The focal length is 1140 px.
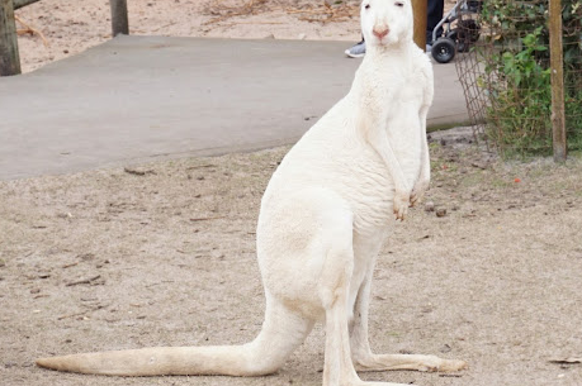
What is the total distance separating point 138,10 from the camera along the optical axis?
429 inches

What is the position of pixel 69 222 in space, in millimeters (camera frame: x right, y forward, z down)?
(-938, 4866, 123)

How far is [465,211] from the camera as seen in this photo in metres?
5.01

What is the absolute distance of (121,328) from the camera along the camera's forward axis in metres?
3.89

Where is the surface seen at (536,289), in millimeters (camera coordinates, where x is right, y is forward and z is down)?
(884, 4082, 347)

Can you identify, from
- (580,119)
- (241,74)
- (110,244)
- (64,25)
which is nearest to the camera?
(110,244)

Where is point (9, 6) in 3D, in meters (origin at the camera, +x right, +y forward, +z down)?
(-1.84, 7.52, -1.22)

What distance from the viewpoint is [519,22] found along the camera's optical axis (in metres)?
5.55

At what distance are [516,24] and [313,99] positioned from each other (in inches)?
54.1

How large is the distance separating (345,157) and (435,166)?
242cm

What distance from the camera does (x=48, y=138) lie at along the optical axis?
5773mm

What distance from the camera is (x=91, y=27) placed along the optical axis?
10.5 m

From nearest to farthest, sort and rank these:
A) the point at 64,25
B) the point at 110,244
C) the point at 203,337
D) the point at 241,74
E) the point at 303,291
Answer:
the point at 303,291, the point at 203,337, the point at 110,244, the point at 241,74, the point at 64,25

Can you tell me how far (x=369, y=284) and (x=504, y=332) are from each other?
627 millimetres

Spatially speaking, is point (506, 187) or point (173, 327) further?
point (506, 187)

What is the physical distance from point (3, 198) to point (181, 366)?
1.93 metres

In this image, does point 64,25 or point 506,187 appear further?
point 64,25

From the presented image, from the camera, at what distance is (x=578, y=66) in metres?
5.57

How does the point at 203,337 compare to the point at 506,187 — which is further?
the point at 506,187

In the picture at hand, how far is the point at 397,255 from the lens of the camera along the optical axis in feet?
15.0

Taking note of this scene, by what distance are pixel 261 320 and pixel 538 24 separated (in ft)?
7.91

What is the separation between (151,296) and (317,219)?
126 cm

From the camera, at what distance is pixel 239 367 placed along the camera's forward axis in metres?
3.37
